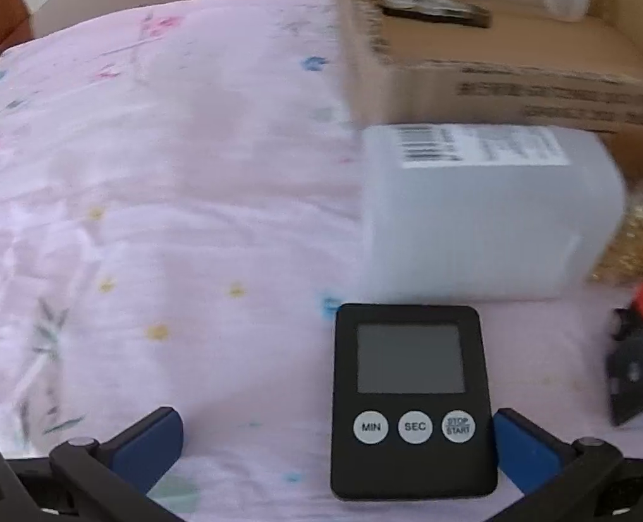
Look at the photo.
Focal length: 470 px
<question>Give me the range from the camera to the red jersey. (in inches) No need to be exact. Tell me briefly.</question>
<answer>The camera can't see the red jersey from here.</answer>
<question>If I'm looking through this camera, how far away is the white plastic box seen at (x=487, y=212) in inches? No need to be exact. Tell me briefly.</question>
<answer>Looks like 5 inches.</answer>
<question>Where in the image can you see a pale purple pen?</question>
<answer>I can't find the pale purple pen in this picture.</answer>
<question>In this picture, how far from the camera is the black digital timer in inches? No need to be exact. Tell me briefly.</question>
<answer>About 6 inches from the camera.</answer>
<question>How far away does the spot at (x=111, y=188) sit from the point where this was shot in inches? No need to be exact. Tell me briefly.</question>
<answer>I'd say 8 inches.</answer>
